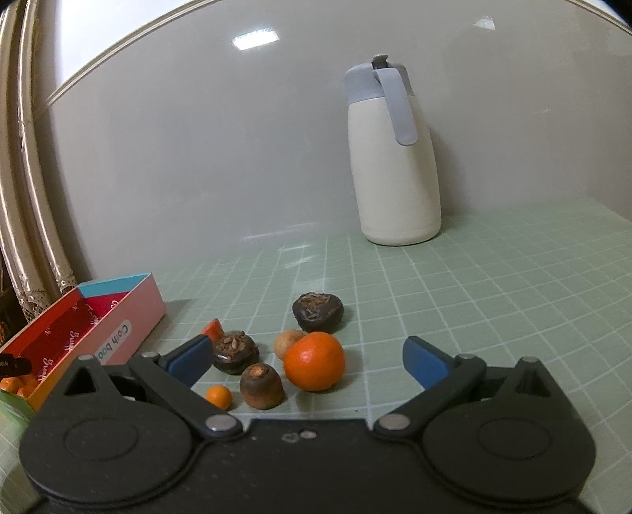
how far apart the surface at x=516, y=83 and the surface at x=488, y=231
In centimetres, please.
34.0 cm

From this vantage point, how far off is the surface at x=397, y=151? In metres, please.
0.352 m

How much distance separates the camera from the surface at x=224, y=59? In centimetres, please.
44.4 cm

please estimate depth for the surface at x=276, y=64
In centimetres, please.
44.3 cm

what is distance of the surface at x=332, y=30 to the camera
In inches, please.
16.0 in

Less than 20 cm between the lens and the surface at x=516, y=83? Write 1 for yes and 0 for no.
0

